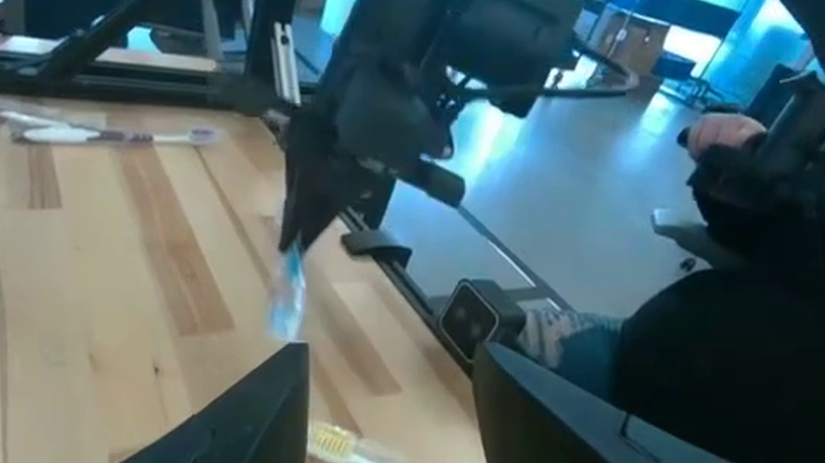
finger alignment to the toothbrush near (339, 448): left: 1.6 cm; down: 13.5 cm
fingertip plane to the toothbrush near (339, 448): 15.2 cm
